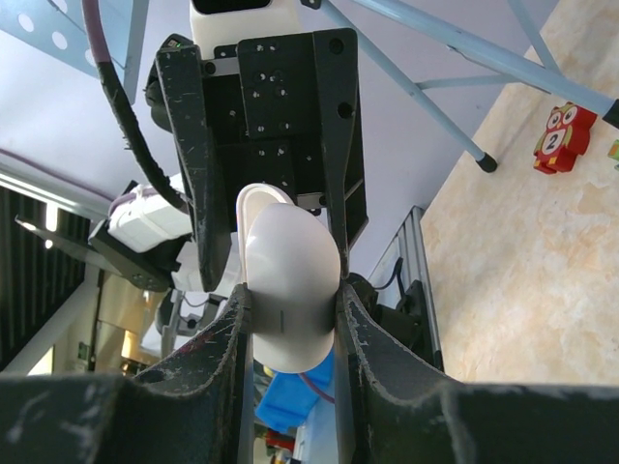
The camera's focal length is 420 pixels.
the spot at pixel [456, 340] distance from lens (cm) ... 48.5
how much farther the spot at pixel [472, 166] is than the spot at pixel [174, 101] (cm) ... 42.6
the spot at pixel [396, 138] or the spot at pixel [567, 265] in front ... spot at pixel [567, 265]
the spot at pixel [404, 93] depth estimate (cm) ... 70.0
